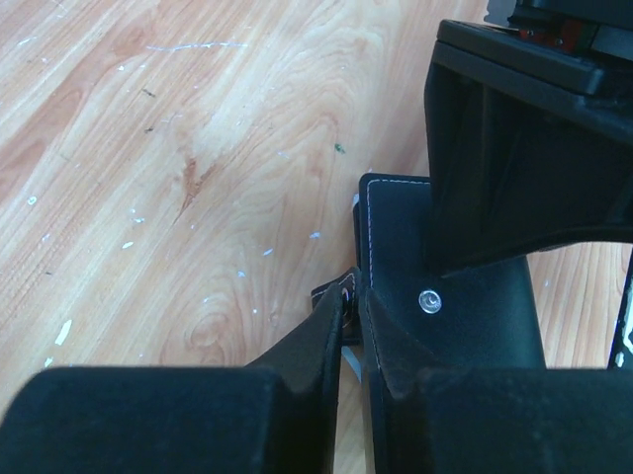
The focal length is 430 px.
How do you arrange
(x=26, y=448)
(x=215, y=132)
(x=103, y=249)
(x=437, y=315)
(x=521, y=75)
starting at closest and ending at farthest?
(x=26, y=448) → (x=521, y=75) → (x=437, y=315) → (x=103, y=249) → (x=215, y=132)

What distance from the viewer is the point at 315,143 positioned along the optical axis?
19.8 cm

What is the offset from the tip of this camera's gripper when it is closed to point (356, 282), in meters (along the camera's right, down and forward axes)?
(0.002, -0.003, 0.009)

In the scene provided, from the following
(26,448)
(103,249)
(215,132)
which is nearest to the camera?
(26,448)

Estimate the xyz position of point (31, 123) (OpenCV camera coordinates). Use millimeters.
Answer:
(-116, -46, 186)

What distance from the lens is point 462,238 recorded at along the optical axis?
13.6 cm

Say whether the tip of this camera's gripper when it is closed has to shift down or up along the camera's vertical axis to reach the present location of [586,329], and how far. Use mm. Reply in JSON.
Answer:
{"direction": "down", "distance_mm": 23}

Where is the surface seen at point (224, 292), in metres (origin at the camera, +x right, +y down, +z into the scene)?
(-0.036, 0.022, 0.173)

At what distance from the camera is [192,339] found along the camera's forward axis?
0.167 m

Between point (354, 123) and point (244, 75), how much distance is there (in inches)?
2.21

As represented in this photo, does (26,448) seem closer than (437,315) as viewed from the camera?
Yes

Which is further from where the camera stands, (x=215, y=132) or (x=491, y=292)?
(x=215, y=132)

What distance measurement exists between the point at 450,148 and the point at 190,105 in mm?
122

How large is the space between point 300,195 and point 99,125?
8.9 cm

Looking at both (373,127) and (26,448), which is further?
(373,127)

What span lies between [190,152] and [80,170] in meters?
0.043

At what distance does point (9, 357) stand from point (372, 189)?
0.144m

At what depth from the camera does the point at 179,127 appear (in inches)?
7.60

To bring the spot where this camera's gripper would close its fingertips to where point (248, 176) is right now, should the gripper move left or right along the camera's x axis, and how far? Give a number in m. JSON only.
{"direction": "left", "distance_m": 0.042}

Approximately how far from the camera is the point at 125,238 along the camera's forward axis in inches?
6.91

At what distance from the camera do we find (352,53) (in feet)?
0.711

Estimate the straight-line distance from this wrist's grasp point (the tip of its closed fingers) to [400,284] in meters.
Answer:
0.019

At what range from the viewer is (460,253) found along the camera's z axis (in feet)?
0.454

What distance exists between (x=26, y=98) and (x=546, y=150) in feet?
0.660

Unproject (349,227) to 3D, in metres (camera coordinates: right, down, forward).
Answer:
(0.015, -0.004, 0.188)

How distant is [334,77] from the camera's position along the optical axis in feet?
0.691

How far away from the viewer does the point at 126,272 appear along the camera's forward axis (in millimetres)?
172
